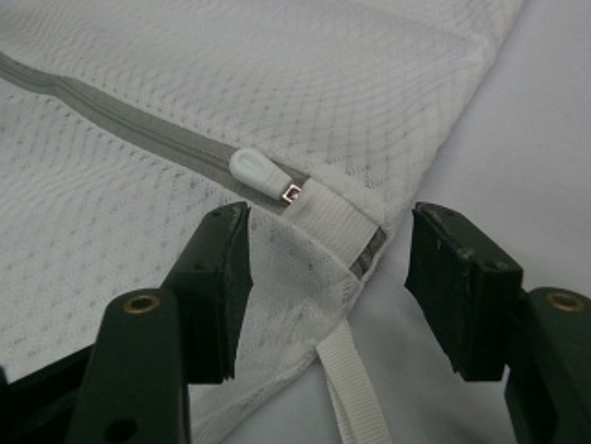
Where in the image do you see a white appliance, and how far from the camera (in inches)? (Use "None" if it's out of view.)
None
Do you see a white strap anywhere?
yes
